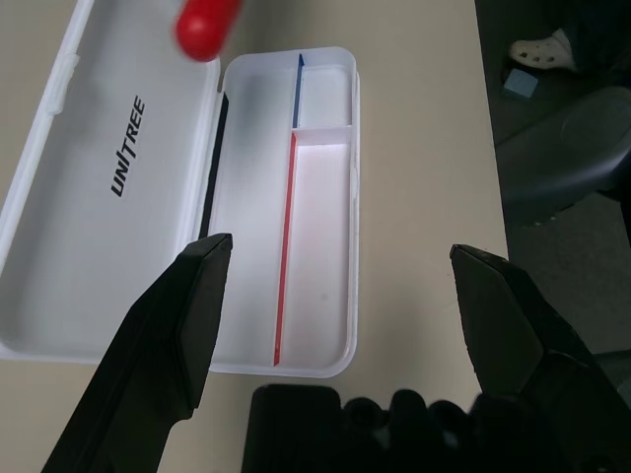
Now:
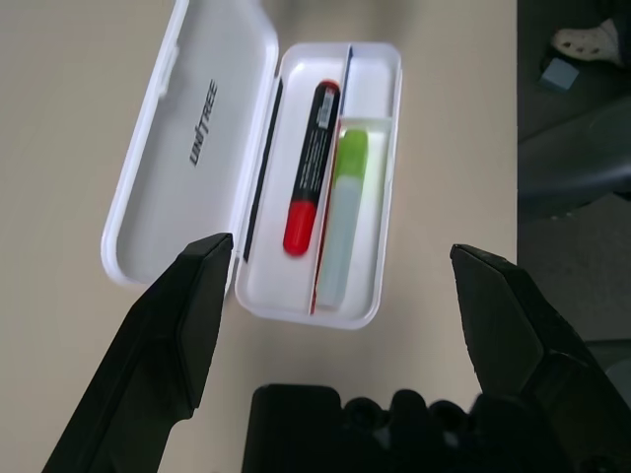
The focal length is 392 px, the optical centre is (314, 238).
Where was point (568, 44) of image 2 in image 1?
[524, 55]
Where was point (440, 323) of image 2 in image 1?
[430, 360]
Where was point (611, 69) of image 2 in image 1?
[568, 76]
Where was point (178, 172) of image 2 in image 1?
[95, 206]
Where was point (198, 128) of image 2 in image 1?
[121, 153]
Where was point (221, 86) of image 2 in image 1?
[150, 103]
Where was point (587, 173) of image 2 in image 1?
[567, 173]
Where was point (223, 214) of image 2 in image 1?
[163, 249]
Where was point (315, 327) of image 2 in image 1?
[282, 379]
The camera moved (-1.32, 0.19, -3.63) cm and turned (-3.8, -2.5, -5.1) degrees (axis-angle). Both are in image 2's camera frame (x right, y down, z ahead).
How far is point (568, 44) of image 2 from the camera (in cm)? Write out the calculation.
Match in image 1: (524, 55)
Lens distortion: small
Without the rotation = (524, 55) rotated by (3.8, 2.5, 5.1) degrees = (572, 39)
Shift in y = 39 - 44 = -5 px, too small to triangulate
Depth by eye ~ 102.3 cm
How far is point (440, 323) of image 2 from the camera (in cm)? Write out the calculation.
Match in image 1: (430, 360)
Lens distortion: small
Without the rotation = (430, 360) rotated by (3.8, 2.5, 5.1) degrees = (436, 344)
Shift in y = 344 - 323 = 21 px
Pixels from centre = 344 - 238 = 106 px
Depth = (focal length * move down - pixels from centre * move ahead) / shift = (392 * 0.19 - 106 * (-3.63)) / 21 = (74.48 - (-384.78)) / 21 = 459.26 / 21 = 21.9 cm
